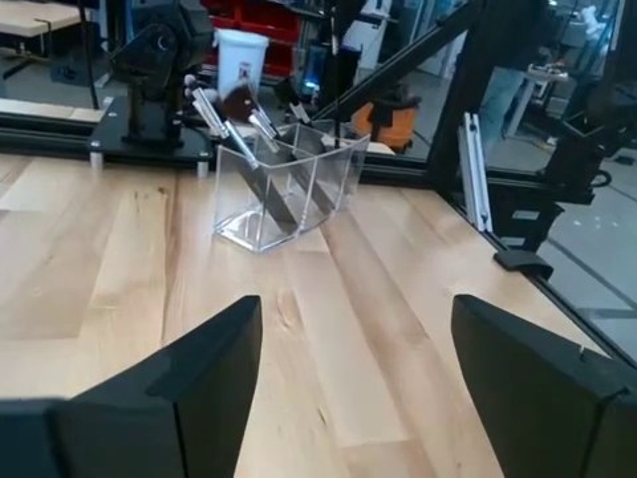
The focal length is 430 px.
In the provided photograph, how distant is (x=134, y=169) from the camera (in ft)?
1.501

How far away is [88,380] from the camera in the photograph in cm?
22.6

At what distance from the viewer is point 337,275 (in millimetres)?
360

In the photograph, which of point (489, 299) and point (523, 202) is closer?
point (489, 299)

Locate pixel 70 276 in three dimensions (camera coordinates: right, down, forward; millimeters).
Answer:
(-169, 26, 293)

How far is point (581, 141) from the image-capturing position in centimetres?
62.1

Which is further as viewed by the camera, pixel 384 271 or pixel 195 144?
pixel 195 144

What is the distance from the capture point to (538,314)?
0.370m

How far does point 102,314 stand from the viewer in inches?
10.60

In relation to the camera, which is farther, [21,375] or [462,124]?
[462,124]

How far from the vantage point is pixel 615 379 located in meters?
0.063

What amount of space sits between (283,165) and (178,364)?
0.281 metres

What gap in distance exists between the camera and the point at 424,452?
22.8 centimetres

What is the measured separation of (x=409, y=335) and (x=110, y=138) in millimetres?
366

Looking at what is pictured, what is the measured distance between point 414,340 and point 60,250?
0.878ft

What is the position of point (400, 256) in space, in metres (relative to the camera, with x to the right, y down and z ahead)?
(0.078, 0.017, 0.408)

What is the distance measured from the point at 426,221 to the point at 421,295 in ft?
0.520
